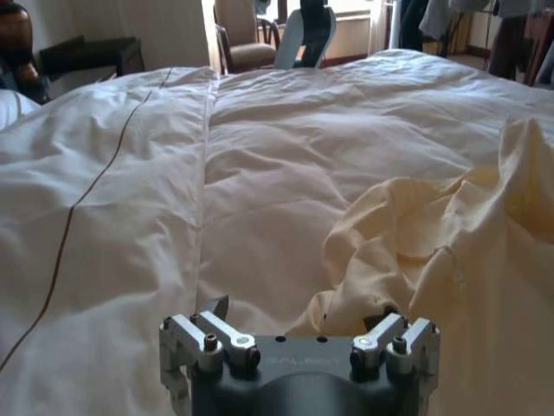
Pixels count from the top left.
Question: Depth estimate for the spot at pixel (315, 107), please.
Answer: about 0.864 metres

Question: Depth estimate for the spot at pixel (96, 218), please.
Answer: about 0.383 metres

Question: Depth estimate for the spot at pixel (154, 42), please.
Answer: about 2.705 metres

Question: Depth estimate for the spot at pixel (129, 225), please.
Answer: about 0.379 metres

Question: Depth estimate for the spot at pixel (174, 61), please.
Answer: about 2.771 metres

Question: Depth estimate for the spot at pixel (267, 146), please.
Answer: about 0.652 metres

